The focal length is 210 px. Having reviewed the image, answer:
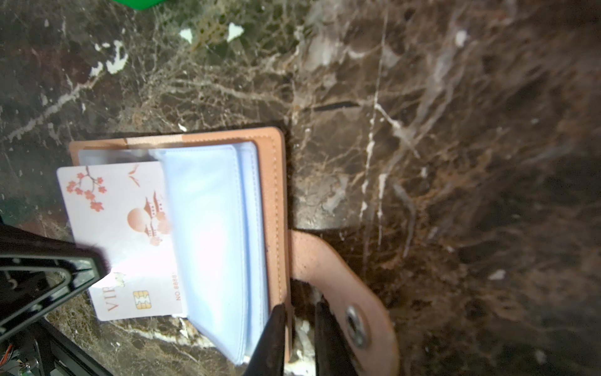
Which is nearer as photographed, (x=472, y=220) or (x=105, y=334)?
(x=472, y=220)

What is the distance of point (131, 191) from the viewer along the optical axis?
11.1 cm

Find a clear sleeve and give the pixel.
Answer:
[208,227]

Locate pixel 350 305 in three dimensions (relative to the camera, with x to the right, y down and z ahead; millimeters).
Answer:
(22, 43, 87)

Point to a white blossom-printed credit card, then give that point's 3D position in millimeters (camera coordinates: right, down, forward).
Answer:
[119, 234], at (-98, 20, 116)

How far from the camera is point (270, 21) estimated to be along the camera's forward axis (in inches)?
3.26

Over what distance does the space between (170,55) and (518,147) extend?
0.477 ft

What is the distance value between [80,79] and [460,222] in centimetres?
22.4

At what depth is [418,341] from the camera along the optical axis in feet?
0.266

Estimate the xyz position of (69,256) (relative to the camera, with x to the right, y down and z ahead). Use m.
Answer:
(-0.119, 0.030, 0.110)

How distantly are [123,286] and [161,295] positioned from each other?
2.3 cm

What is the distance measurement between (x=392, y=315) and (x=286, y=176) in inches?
2.64

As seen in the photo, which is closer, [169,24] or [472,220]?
[472,220]

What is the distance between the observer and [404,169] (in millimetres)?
73

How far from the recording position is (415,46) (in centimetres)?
6.6

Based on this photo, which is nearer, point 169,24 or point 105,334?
point 169,24

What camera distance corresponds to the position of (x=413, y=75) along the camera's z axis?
0.222 ft

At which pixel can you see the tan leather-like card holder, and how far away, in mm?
[269, 195], 88 mm

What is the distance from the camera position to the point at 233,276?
0.324 ft

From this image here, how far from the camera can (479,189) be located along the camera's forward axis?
66 millimetres
